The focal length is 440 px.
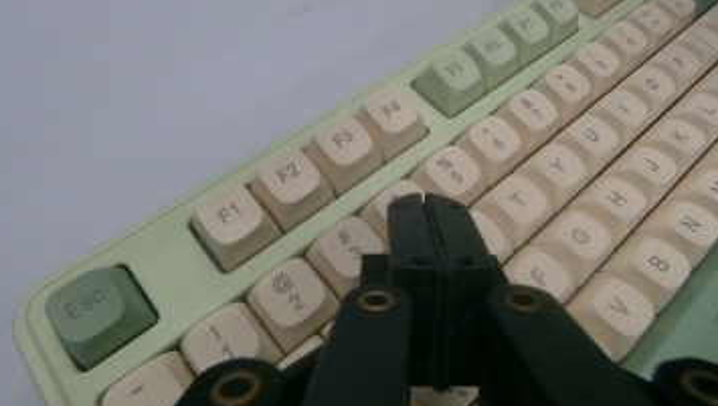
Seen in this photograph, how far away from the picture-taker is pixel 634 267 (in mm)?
116

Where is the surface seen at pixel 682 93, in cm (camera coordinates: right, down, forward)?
(11.9, -4.0, 15.6)

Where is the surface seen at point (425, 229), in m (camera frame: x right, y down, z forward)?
(0.013, 0.005, 0.085)

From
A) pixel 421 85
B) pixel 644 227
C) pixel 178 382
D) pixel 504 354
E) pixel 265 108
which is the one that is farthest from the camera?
pixel 265 108

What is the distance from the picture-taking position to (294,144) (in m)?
0.13

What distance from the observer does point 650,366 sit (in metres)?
0.10

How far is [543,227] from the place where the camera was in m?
0.13

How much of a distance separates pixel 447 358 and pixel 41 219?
156 millimetres

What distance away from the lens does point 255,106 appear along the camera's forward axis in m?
0.19

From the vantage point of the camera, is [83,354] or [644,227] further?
[644,227]

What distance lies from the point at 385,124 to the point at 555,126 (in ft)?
0.19

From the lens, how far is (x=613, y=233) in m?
0.12

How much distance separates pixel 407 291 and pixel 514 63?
0.11 meters

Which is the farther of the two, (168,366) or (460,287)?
(168,366)

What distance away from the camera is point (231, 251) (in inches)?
4.52

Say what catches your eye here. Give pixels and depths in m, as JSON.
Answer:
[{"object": "keyboard", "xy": [555, 116], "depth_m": 0.140}]

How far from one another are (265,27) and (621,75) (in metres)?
0.16

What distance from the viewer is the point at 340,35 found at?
214 mm
